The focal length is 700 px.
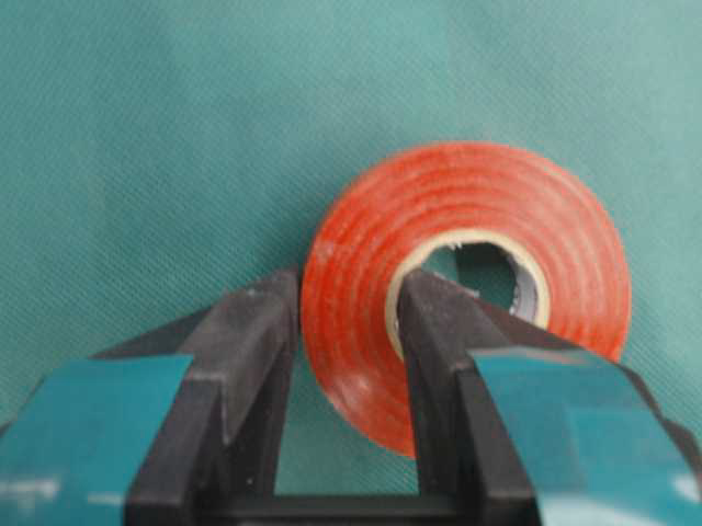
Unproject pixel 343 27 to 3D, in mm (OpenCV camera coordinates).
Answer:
(1, -52, 158)

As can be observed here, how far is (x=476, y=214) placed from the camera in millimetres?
140

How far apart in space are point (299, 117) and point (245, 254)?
0.04m

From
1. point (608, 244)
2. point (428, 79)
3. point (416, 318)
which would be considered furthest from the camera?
point (428, 79)

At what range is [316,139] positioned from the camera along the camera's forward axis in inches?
6.41

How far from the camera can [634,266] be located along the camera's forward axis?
175 millimetres

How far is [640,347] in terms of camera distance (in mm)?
179

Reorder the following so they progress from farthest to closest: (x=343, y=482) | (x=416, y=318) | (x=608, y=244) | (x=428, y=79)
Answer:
(x=343, y=482) → (x=428, y=79) → (x=608, y=244) → (x=416, y=318)

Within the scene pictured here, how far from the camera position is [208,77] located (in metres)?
0.16

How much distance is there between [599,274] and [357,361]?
0.05 metres

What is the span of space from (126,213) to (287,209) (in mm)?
38

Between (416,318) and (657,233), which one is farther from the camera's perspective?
(657,233)

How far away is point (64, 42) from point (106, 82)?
0.01m

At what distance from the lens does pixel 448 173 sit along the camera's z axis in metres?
0.14

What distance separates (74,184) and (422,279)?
84mm

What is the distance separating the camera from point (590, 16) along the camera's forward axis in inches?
6.36

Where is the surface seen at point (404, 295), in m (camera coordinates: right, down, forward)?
(0.012, 0.007, 0.137)

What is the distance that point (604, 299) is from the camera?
5.57 inches

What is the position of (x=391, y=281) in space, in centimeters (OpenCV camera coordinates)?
(1.0, 0.5, 14.3)

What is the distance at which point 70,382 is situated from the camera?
0.09m

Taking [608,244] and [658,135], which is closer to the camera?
[608,244]

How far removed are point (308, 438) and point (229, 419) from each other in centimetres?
9.1
